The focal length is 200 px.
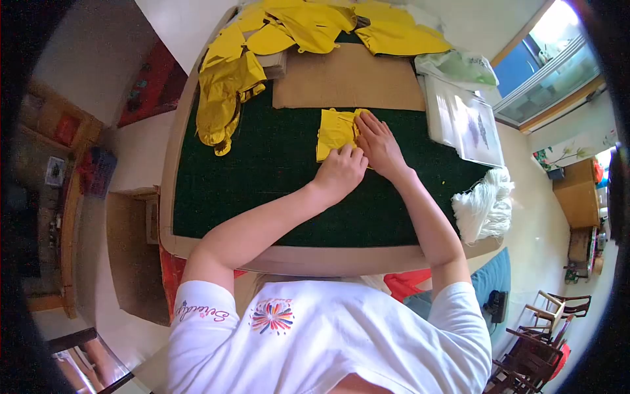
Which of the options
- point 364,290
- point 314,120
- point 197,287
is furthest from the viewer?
point 314,120

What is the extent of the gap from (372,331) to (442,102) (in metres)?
0.530

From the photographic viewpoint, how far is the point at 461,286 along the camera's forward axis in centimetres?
23.2

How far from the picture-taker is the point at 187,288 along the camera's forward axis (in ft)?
0.630

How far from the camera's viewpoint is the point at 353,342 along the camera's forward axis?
203 mm

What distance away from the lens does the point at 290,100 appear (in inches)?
16.55

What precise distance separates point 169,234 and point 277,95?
416 mm

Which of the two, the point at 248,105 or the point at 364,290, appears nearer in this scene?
the point at 364,290

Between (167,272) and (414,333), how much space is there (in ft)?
1.713

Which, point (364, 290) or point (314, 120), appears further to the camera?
point (314, 120)

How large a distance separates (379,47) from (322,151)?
0.372 m

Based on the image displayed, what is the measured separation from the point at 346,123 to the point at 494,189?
0.410 metres

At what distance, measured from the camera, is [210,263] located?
246 millimetres

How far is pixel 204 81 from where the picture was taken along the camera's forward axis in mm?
391

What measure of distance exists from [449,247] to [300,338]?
284 mm

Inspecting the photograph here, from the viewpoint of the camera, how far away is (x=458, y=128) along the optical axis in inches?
15.73

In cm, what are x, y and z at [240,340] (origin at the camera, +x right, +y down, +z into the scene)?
(-8.7, 16.7, 17.4)

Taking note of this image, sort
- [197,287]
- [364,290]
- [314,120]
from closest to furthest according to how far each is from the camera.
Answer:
1. [197,287]
2. [364,290]
3. [314,120]

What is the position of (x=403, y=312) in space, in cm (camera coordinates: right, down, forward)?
(13.5, 18.2, 25.3)

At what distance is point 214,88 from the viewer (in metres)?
0.393

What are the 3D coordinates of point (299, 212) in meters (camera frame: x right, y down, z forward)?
(-0.027, 0.029, 0.317)

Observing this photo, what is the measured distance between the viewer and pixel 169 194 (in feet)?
1.253
